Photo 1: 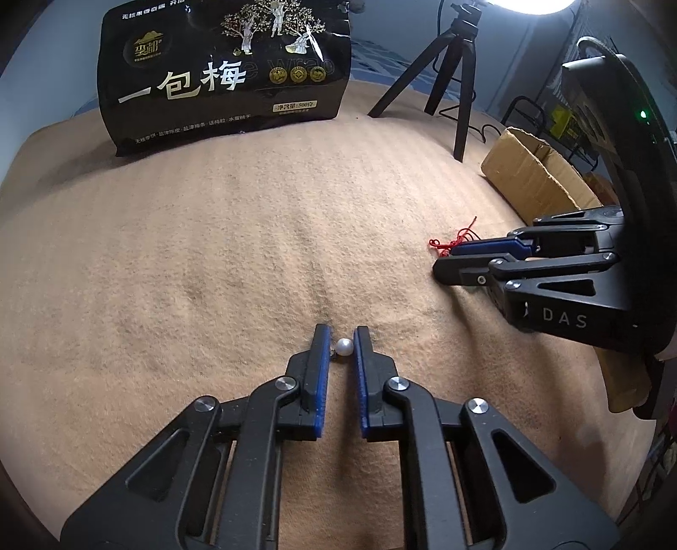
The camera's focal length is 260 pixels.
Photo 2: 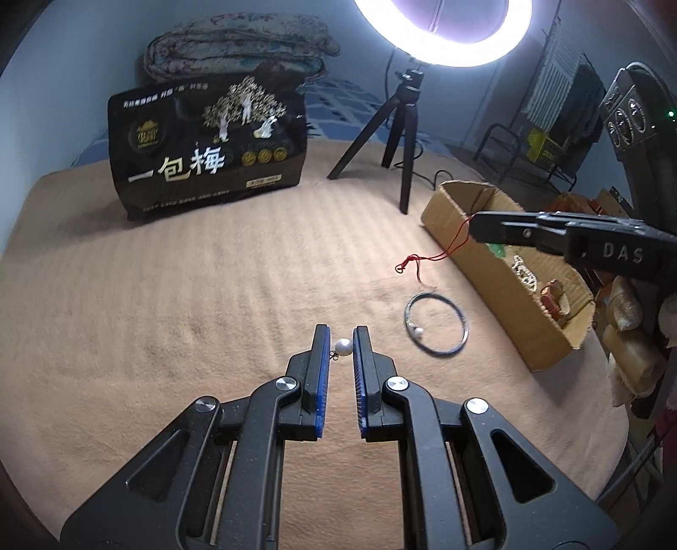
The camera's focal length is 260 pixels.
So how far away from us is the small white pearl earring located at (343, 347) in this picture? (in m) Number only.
0.116

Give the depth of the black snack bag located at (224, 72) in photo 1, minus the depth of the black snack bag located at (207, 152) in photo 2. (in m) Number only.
-0.082

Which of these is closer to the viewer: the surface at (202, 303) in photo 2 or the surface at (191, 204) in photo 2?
surface at (202, 303) in photo 2

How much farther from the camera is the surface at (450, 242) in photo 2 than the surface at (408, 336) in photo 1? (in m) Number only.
0.168

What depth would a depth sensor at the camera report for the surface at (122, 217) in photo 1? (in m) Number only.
0.131

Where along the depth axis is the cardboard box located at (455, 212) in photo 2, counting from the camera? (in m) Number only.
0.274

